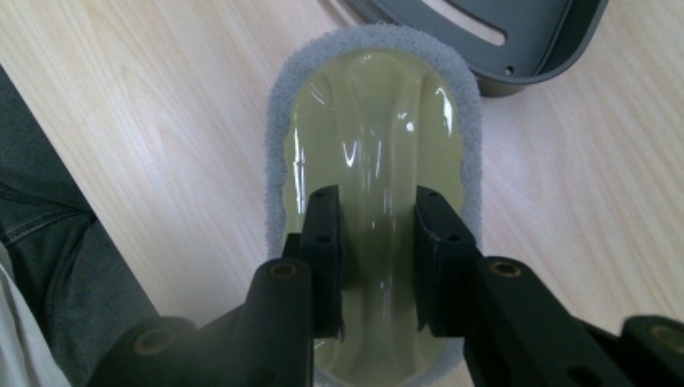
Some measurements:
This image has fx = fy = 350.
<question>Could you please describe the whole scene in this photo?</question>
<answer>A black two-fingered gripper is positioned over a glossy olive-green handle with a grey, spongy pad beneath it, on a light wood-grain table. A dark grey item with a slot and a raised rim is partly visible at the top. Some dark fabric and a bit of white fabric can be seen at the left edge.</answer>
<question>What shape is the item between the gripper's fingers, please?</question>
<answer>An elongated oval</answer>
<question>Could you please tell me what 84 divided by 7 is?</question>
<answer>12</answer>
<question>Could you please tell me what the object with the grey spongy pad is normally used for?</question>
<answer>Scrubbing and cleaning surfaces</answer>
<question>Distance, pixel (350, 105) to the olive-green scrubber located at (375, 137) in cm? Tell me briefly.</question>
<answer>~1.1 cm</answer>
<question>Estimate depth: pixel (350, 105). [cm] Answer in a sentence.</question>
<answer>It's roughly 9.0 cm from the lens.</answer>
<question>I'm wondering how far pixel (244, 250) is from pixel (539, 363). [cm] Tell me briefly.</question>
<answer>Close to 18.7 cm.</answer>
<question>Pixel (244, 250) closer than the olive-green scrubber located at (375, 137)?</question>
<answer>no</answer>
